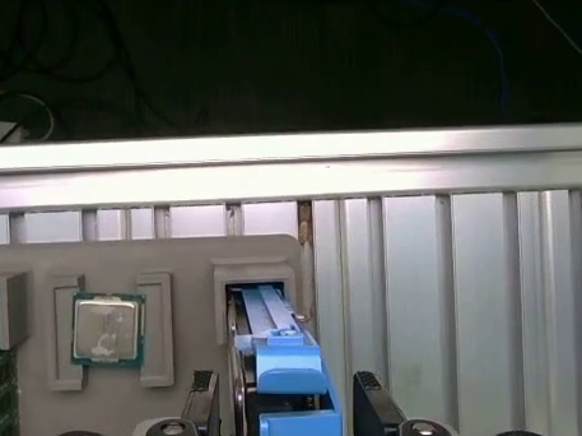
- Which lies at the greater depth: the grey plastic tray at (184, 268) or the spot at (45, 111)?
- the spot at (45, 111)
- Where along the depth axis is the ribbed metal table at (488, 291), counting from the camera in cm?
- 29.7 cm
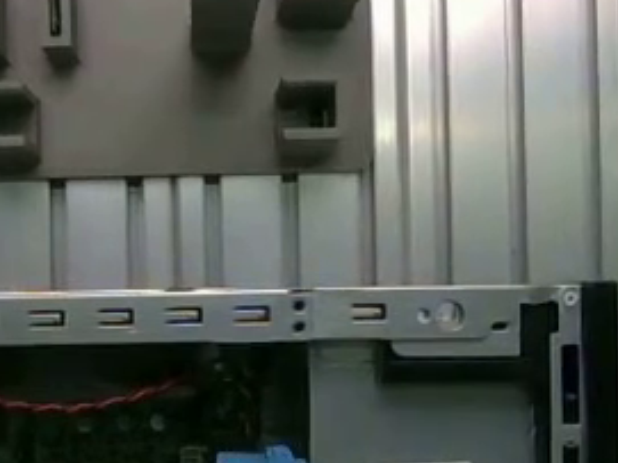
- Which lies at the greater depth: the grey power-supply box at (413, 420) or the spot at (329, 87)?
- the spot at (329, 87)
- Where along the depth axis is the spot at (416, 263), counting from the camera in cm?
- 46.9 cm
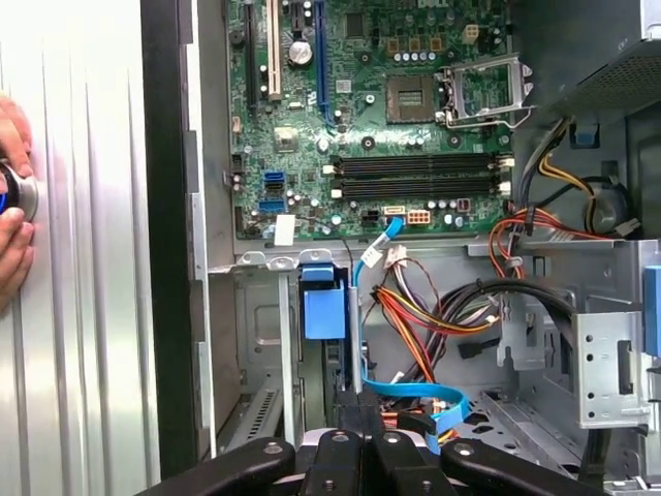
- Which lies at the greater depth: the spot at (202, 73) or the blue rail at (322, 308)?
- the spot at (202, 73)
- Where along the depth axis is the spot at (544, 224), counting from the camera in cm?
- 31.8 cm
